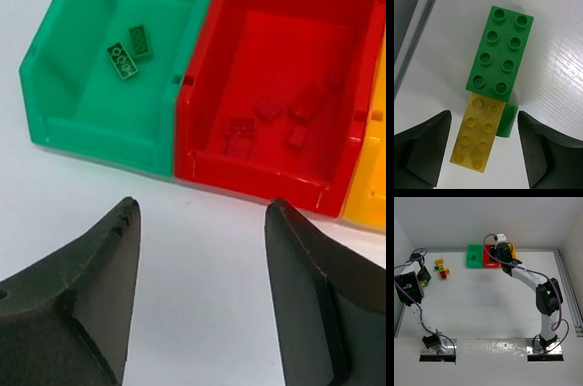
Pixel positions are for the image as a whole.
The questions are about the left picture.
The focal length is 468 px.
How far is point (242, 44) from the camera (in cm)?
40.1
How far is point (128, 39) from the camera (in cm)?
42.1
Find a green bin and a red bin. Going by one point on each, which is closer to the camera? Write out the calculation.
Green bin: pixel (60, 87), depth ≈ 37.1 cm
Red bin: pixel (262, 176), depth ≈ 32.1 cm
Comparison: 32.1 < 37.1
Closer to the camera: red bin
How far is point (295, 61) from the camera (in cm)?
39.0
